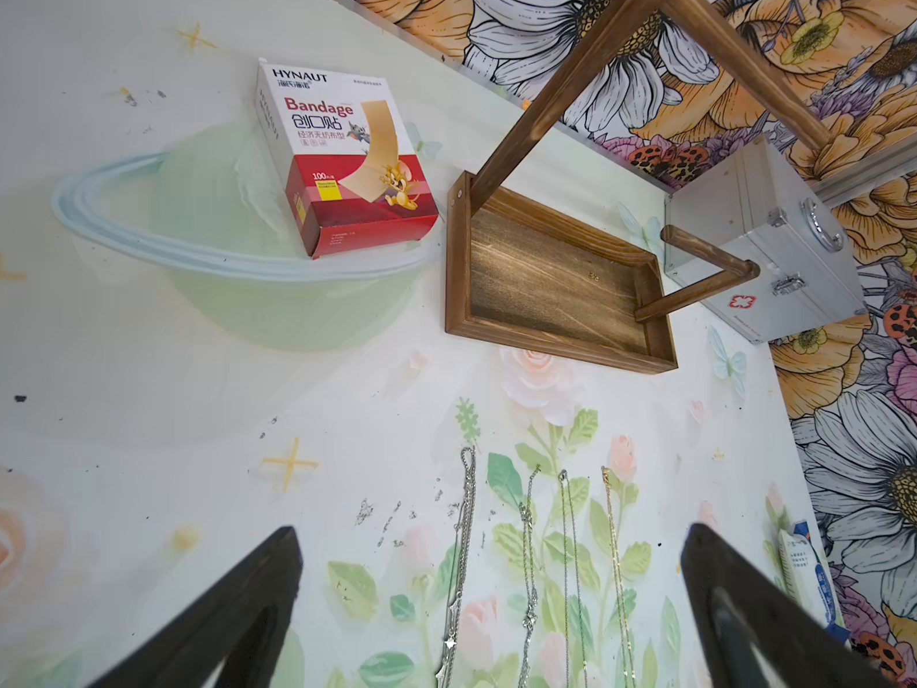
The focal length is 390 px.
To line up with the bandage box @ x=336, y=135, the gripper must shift left.
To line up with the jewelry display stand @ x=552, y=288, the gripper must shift right.
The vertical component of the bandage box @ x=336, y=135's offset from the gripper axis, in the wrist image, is 76 millimeters up.
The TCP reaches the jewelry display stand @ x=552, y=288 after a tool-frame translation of 65 millimeters right, 77 millimeters down and 361 millimeters forward.
